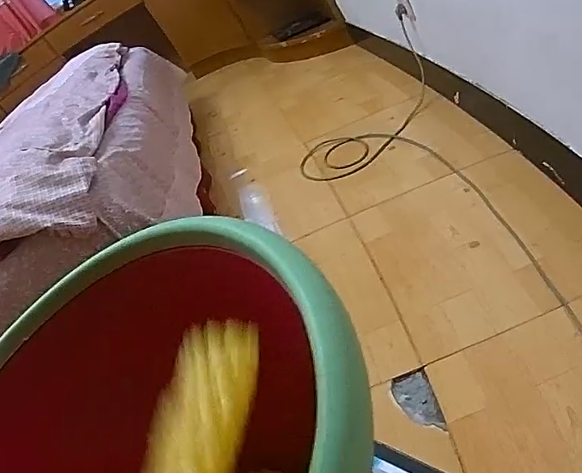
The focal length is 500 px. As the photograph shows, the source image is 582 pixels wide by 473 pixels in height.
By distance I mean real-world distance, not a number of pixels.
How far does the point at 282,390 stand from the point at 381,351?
61.9 centimetres

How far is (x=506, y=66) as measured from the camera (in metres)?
1.067

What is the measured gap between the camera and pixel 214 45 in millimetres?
2786

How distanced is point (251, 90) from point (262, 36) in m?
0.484

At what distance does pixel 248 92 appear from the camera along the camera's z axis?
2333mm

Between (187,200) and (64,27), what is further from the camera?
(64,27)

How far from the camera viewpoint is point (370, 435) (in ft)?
0.480

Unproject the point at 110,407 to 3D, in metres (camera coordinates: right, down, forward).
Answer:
(-0.117, 0.109, 0.293)

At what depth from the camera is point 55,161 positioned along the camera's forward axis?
2.610 feet

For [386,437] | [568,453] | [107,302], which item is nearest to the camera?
[107,302]

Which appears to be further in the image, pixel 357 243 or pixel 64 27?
pixel 64 27

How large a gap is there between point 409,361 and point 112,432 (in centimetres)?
64.0

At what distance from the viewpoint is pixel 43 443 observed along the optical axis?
265 mm

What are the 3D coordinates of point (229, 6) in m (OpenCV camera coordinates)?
(-0.261, -1.317, 2.599)

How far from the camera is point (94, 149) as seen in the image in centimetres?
89.9

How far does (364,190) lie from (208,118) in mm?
1203

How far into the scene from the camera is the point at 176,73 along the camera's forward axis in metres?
2.247

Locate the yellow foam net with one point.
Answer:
[203,430]
